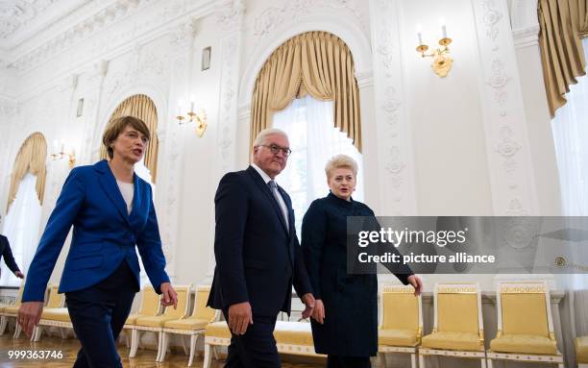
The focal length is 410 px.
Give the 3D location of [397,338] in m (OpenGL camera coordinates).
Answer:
(0.81, -1.22, -3.23)

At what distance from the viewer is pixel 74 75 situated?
8203mm

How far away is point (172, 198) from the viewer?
5961 millimetres

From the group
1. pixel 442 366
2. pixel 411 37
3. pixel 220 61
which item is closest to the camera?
pixel 442 366

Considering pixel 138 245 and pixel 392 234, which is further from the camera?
pixel 392 234

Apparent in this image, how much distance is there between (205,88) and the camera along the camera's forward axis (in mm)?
6039

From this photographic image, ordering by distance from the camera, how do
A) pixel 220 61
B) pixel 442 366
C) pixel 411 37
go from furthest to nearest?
pixel 220 61
pixel 411 37
pixel 442 366

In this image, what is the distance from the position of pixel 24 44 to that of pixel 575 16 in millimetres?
10346

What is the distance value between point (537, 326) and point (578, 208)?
3.55 ft

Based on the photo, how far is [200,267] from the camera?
17.9 ft

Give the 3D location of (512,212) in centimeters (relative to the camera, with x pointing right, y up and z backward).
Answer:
(190, -25, -356)

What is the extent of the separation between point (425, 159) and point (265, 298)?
2.96 m

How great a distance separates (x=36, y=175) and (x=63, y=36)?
2.93m

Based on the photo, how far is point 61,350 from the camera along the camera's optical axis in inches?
199

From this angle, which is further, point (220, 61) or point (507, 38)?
point (220, 61)

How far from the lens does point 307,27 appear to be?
5.22 m

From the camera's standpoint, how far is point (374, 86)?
4.49 meters

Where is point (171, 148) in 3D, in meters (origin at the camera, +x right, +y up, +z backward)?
(-1.84, 0.53, -6.16)

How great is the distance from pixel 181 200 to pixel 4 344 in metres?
3.07

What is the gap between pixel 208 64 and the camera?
20.0 feet

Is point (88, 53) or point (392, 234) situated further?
point (88, 53)

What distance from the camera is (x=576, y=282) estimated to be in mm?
3312

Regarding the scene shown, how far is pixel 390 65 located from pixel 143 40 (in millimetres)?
4698
